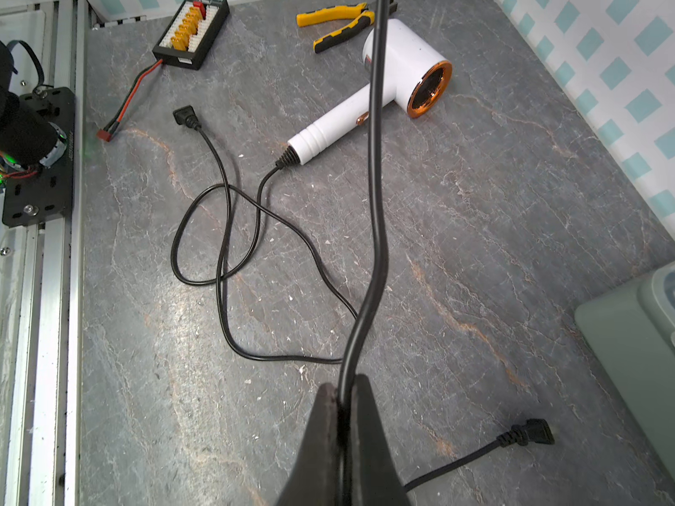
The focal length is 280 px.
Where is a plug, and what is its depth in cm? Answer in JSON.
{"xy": [533, 433], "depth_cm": 27.7}
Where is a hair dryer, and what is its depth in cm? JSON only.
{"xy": [418, 69], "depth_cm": 35.6}
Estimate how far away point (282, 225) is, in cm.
35.1
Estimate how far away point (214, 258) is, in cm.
33.3
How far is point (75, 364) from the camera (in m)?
0.291
